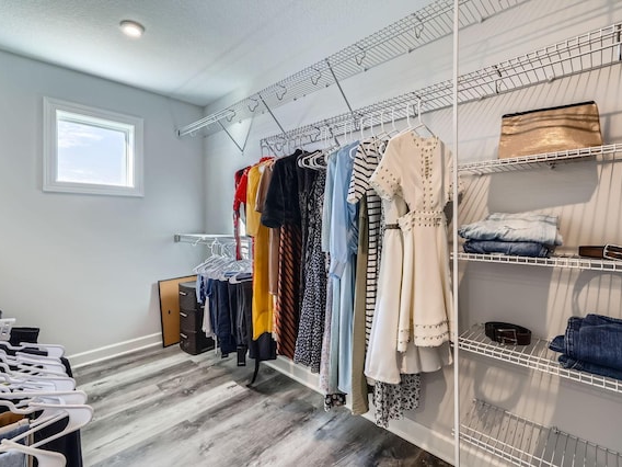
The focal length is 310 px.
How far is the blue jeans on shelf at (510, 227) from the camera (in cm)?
115.4
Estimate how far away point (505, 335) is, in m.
1.24
